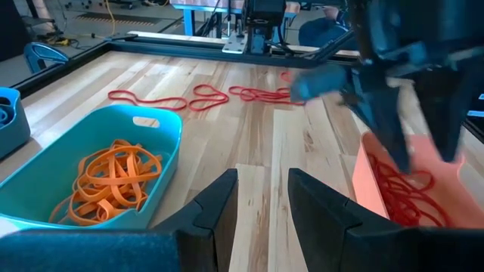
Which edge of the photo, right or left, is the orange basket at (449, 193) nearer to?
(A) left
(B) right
B
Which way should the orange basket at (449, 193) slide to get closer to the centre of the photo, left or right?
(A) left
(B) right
A
